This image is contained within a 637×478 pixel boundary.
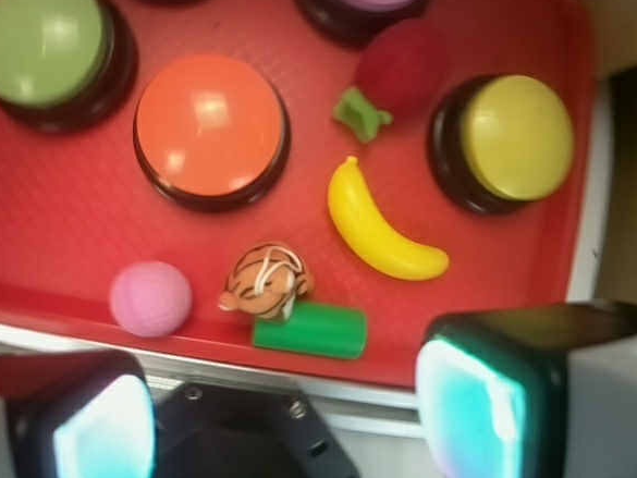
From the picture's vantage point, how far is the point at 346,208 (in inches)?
7.89

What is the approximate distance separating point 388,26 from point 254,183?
11.9cm

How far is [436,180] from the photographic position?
232mm

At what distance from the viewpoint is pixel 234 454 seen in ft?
0.61

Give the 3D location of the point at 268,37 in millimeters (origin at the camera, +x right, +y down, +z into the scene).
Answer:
(-29, -121, 210)

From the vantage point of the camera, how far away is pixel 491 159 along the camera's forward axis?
7.94 inches

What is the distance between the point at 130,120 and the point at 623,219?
1.113 ft

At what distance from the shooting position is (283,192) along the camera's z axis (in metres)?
0.22

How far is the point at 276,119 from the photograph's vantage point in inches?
7.08

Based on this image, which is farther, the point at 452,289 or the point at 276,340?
the point at 452,289

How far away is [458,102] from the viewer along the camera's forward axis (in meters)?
0.21

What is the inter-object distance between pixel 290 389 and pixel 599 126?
287 mm

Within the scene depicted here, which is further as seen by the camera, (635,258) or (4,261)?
(635,258)

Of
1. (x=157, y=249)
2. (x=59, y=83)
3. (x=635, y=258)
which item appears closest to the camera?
(x=59, y=83)

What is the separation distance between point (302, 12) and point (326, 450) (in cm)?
26.2

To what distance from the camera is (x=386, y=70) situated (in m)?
0.19

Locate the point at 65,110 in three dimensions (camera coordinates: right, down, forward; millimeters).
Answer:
(-135, -69, 176)

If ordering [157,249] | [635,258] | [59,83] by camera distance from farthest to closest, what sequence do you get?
1. [635,258]
2. [157,249]
3. [59,83]

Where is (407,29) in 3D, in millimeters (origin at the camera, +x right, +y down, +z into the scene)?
(46, -107, 184)

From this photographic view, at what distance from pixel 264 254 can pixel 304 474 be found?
0.424 feet

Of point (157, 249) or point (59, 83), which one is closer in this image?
point (59, 83)

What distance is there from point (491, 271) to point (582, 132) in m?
0.11

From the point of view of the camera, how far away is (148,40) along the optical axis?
0.648 ft
